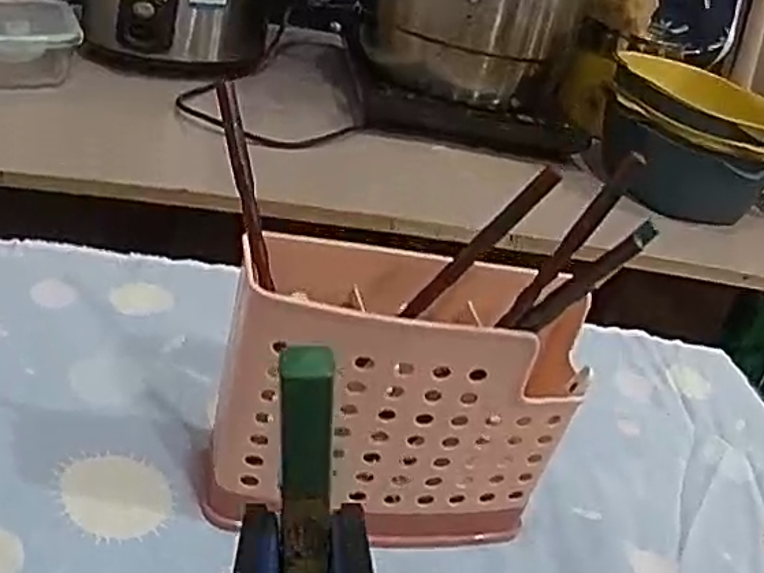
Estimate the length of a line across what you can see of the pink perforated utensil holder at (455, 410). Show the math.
Real size: about 15.5 cm
Opposite edges: (378, 543), (420, 255)
Size in the image = sqrt((420 - 378)^2 + (543 - 255)^2) = 291 px
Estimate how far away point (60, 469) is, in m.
0.435
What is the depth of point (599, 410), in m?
0.586
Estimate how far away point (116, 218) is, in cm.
76.8
